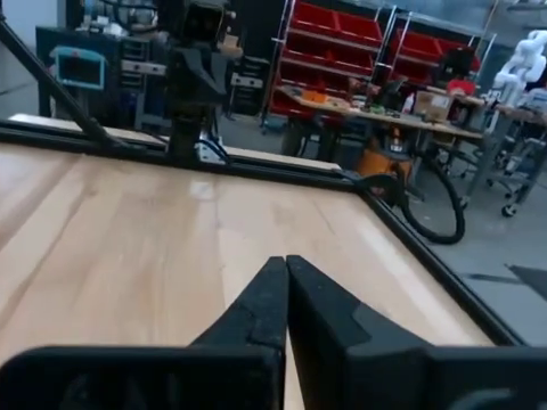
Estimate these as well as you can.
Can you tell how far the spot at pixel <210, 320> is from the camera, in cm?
Around 34.9 centimeters.
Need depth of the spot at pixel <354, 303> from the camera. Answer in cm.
The spot at pixel <354, 303> sits about 7.5 centimeters away.
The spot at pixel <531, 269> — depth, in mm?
Its depth is about 2741 millimeters.
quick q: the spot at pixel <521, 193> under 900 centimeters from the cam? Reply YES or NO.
YES
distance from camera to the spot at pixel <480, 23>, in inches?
Depth: 171.8 inches.
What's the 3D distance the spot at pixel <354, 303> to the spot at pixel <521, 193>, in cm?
Around 440.0 centimeters, point to point.
